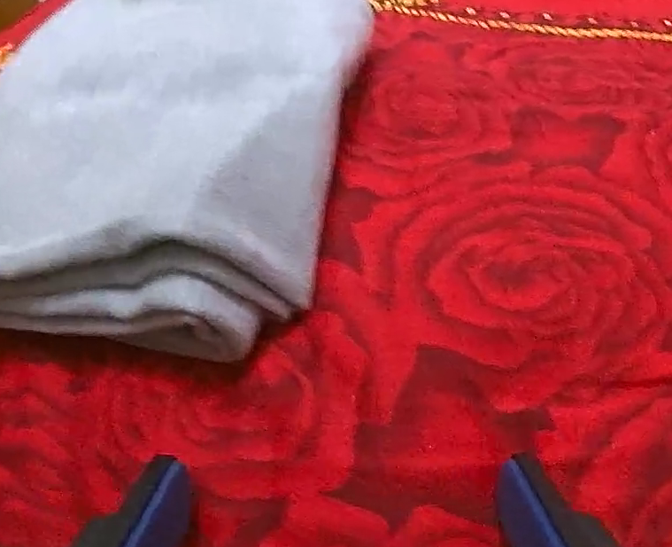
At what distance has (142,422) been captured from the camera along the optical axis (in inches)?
5.52

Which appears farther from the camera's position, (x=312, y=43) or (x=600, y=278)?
(x=312, y=43)

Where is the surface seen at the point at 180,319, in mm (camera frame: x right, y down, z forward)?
(-39, 11, 131)

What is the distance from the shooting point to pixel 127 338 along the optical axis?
6.04 inches

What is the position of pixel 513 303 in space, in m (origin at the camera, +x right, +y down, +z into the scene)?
(0.047, 0.008, 0.139)

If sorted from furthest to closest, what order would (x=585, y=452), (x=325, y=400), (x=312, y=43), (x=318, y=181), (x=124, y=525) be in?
(x=312, y=43), (x=318, y=181), (x=325, y=400), (x=585, y=452), (x=124, y=525)

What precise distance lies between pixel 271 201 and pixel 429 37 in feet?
0.552

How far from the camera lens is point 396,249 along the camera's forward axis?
0.516 feet

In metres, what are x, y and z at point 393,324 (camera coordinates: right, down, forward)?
(0.015, 0.013, 0.141)

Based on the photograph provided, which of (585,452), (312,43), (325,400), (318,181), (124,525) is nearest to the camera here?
(124,525)

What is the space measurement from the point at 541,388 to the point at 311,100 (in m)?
0.108

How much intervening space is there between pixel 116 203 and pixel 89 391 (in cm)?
5.7

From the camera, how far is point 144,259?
0.133 metres

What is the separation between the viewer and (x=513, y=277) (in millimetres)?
144

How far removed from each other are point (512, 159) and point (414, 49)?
104 millimetres

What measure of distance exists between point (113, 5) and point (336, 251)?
18.4 cm

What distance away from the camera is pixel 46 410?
0.149 meters

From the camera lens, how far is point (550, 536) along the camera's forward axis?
80 mm

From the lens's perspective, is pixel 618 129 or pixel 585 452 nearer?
pixel 585 452

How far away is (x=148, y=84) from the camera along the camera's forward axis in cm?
18.8

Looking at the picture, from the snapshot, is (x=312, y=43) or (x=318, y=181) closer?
(x=318, y=181)

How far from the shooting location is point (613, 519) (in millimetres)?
102

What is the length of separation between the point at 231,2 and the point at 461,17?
13.4 cm
